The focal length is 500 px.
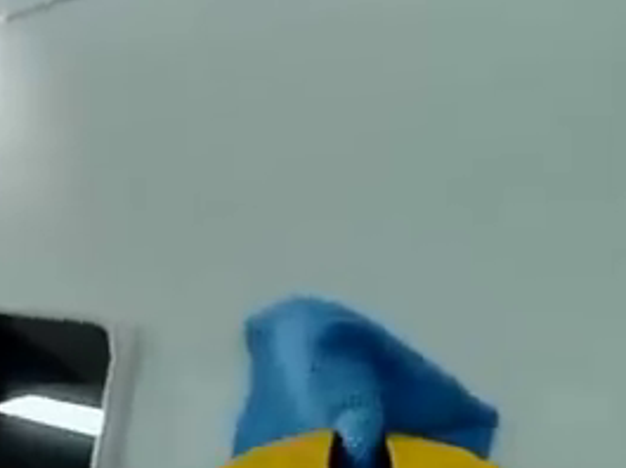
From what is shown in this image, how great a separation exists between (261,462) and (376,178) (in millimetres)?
136

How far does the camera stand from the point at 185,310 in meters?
0.19

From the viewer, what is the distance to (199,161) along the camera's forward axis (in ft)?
0.75

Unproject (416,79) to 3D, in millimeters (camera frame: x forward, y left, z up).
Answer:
(233, -51, 76)

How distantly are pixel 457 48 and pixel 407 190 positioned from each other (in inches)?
3.88

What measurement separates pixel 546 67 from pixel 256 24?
0.17m

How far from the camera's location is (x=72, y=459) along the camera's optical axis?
15.2cm

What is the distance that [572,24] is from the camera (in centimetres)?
23.9

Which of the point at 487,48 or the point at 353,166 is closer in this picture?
the point at 353,166

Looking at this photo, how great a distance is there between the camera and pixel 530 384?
14.5 cm

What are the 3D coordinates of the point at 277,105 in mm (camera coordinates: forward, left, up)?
(241, 18, 64)

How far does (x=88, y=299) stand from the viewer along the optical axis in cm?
19.7

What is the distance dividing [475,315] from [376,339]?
5.4 cm

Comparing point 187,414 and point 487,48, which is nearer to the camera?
point 187,414

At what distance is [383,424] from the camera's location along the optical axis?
112mm

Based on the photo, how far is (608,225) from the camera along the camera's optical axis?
0.17 metres

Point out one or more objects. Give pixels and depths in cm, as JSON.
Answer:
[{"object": "blue cloth", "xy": [353, 403], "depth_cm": 11.3}]

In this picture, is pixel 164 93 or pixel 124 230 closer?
pixel 124 230
